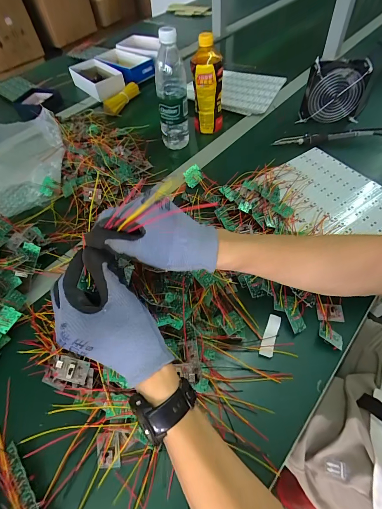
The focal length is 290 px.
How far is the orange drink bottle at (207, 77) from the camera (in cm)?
64.6
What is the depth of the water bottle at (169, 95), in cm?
60.5
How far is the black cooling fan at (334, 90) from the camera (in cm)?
66.4
